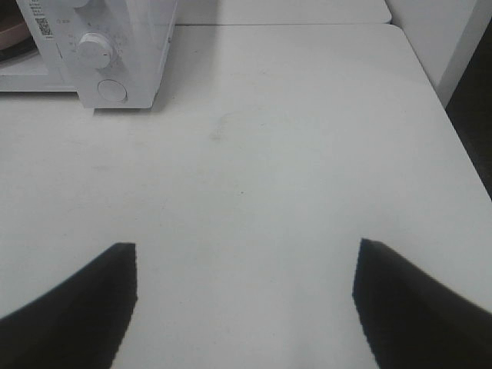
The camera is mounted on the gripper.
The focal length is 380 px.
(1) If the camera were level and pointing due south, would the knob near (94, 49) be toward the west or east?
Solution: east
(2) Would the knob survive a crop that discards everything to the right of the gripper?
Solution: yes
